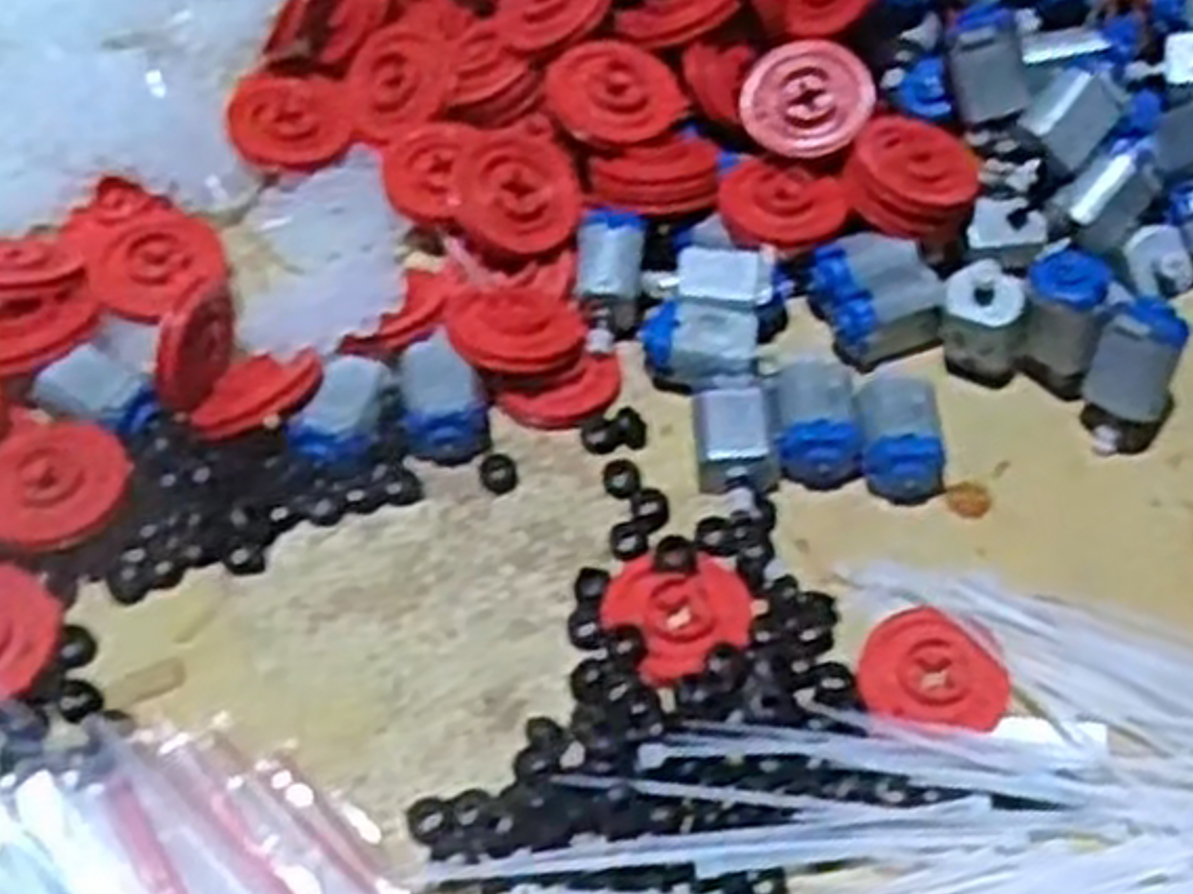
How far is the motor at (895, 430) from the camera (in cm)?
38.1
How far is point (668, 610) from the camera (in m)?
0.350
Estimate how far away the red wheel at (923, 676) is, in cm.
34.7
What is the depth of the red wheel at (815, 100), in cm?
41.4
